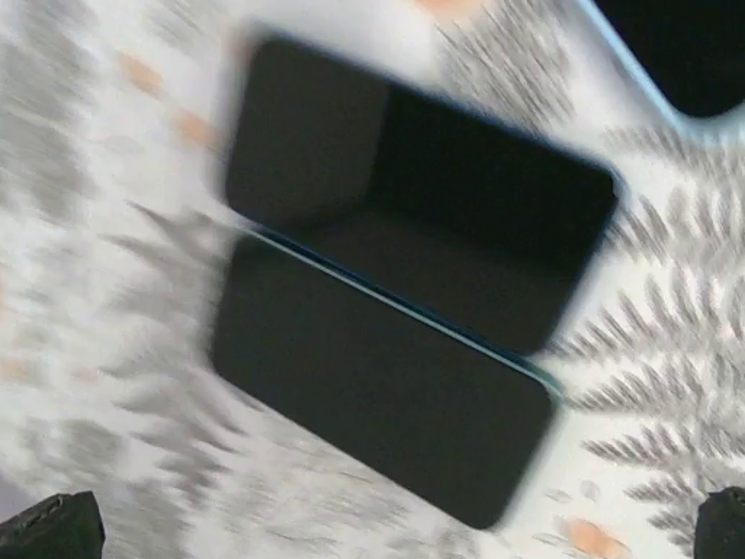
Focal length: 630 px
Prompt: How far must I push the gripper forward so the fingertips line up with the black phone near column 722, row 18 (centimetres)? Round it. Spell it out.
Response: eleven centimetres

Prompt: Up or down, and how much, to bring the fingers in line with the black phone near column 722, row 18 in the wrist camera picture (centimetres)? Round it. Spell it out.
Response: seven centimetres up

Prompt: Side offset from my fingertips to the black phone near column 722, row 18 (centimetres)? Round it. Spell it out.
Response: eight centimetres to the right

